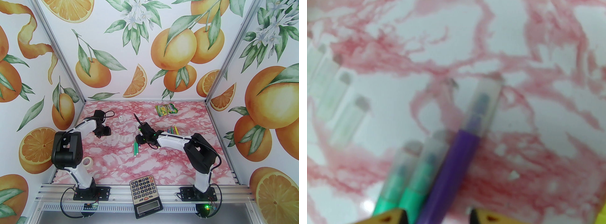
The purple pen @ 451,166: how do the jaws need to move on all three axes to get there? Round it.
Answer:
0.01 m right / 0.00 m up / 0.04 m forward
